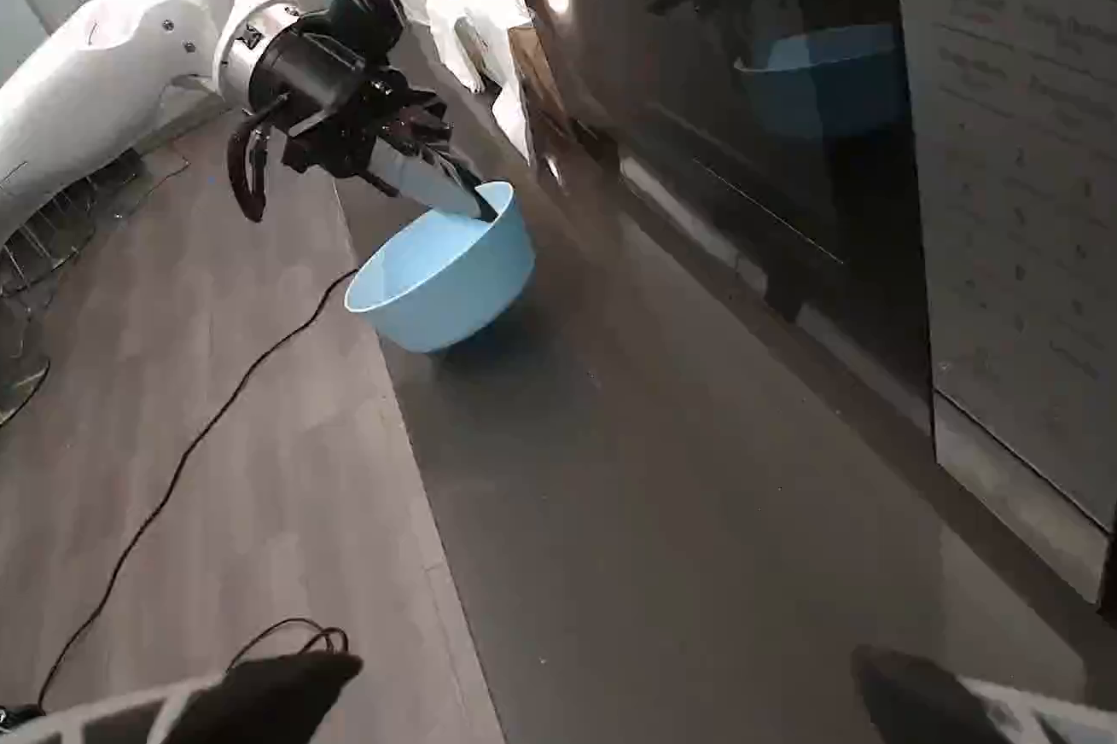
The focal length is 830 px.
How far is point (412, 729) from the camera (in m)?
1.36
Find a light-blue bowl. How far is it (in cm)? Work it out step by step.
Position in the image: (448, 272)
Opposite edges: (372, 325), (524, 222)
Size in pixels = sqrt((524 - 372)**2 + (325 - 222)**2) = 184 px
Real size ~ 10.7 cm
Distance from the camera = focal length * real size / size in pixels = 830 * 10.7 / 184 = 48.3 cm
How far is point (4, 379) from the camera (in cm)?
305.1
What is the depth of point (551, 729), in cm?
31.6
